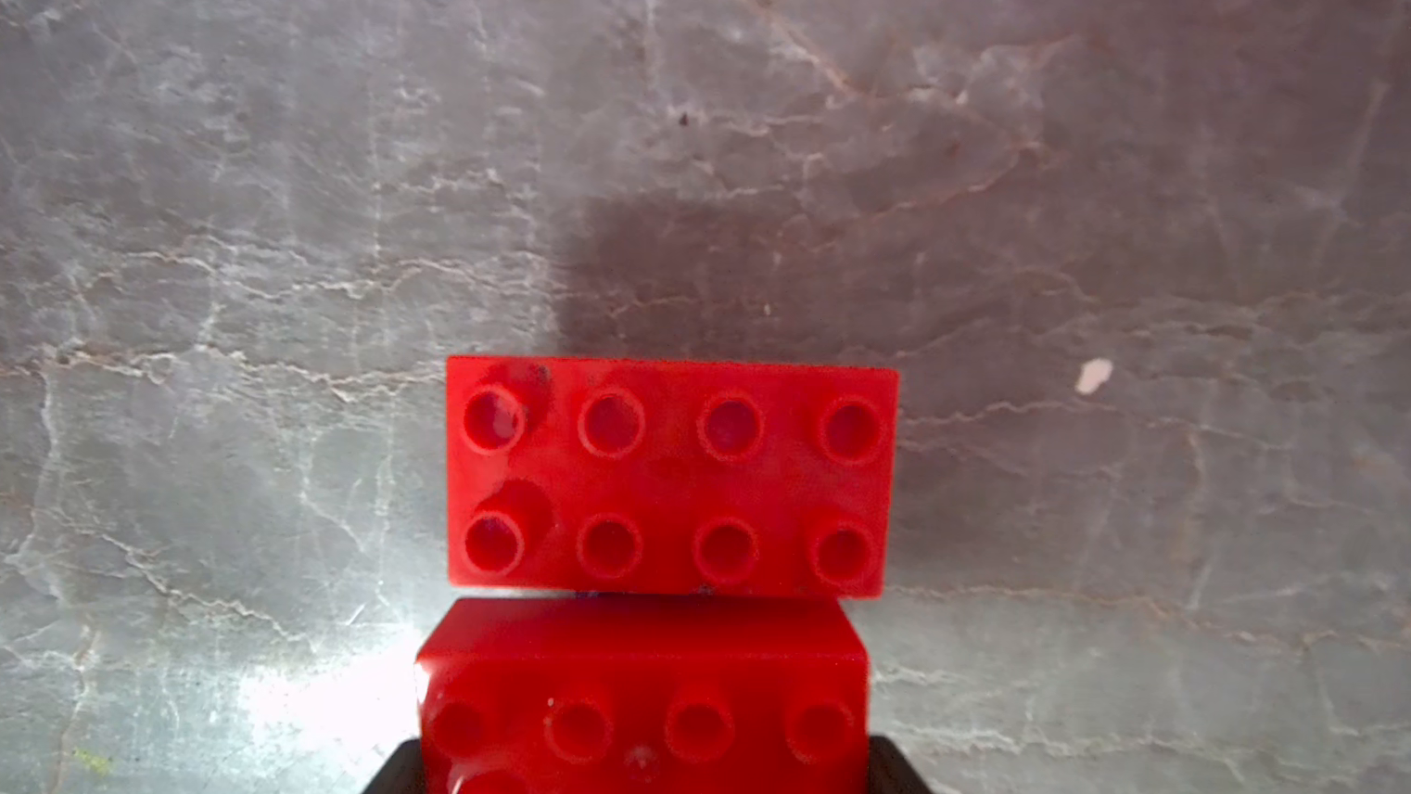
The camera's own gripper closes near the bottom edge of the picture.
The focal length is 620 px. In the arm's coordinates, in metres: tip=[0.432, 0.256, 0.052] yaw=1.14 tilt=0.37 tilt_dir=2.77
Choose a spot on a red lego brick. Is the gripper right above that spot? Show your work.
Red lego brick: pixel (631, 474)
Going straight down, the gripper lands at: (652, 782)
Offset right in the picture ≈ -0.003 m
Offset up in the picture ≈ 0.045 m
Picture right, in the arm's axes = (cos(yaw), sin(yaw)) = (cos(1.14), sin(1.14)) = (0.418, 0.909)
Picture up, in the arm's axes = (-sin(yaw), cos(yaw)) = (-0.909, 0.418)
Move = offset right × picture right + offset up × picture up = -0.003 × (0.418, 0.909) + 0.045 × (-0.909, 0.418) = (-0.042, 0.016) m
Target = tip + move = (0.432, 0.256) + (-0.042, 0.016) = (0.390, 0.272) m
Distance to move = √((-0.042)² + 0.016²) = 0.045 m
Lined up (within 0.02 m)? 0.045 ≥ 0.02, so no
